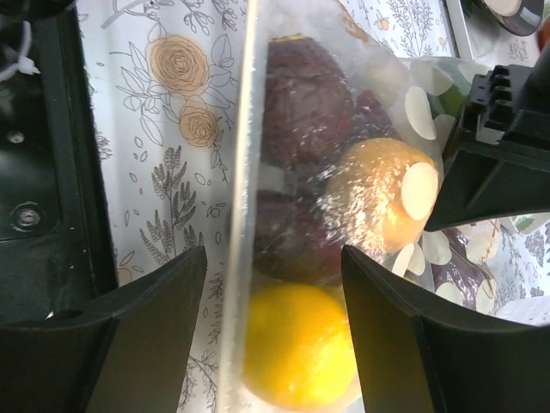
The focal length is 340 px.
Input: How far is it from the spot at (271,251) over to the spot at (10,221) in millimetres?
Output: 130
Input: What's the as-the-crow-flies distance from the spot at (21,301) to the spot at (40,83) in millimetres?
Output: 112
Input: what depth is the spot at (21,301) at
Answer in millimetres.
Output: 165
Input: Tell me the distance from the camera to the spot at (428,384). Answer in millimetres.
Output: 65
